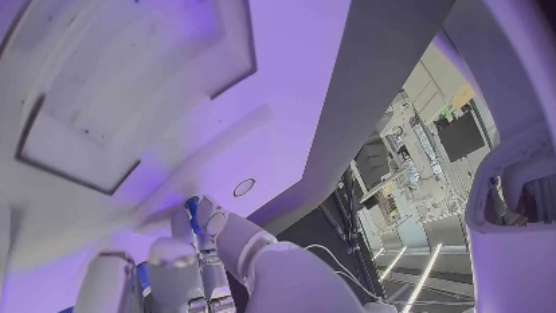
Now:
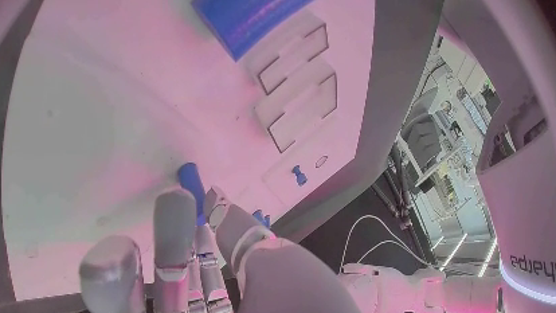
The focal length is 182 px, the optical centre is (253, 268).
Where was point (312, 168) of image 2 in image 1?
[231, 197]
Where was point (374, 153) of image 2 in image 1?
[326, 174]
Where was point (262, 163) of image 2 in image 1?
[114, 203]
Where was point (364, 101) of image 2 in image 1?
[326, 94]
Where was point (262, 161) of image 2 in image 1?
[114, 201]
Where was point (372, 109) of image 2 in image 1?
[336, 113]
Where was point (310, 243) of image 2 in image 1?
hidden
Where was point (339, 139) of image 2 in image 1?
[277, 152]
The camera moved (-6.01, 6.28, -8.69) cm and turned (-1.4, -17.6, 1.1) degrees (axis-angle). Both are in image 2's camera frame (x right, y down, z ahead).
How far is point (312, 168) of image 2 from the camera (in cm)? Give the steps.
In image 1: (231, 197)
Lens distortion: too large to triangulate
Depth ≈ 25.3 cm
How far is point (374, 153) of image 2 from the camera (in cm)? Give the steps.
In image 1: (326, 174)
Lens distortion: too large to triangulate
Depth ≈ 34.1 cm
